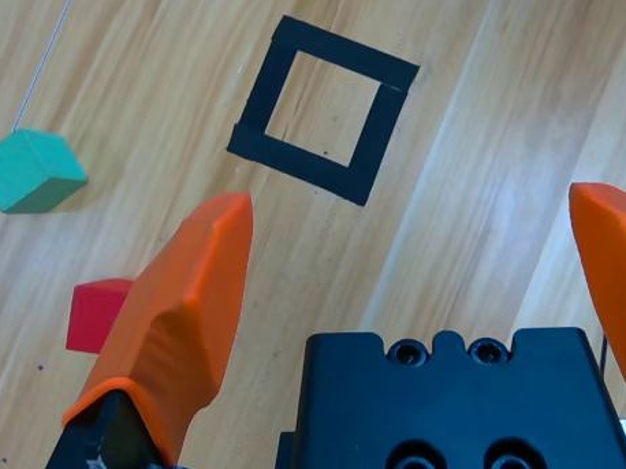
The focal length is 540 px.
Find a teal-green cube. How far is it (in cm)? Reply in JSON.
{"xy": [32, 170], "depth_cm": 33.8}
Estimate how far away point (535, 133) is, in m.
0.354
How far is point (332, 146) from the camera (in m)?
0.365
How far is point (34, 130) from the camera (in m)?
0.383
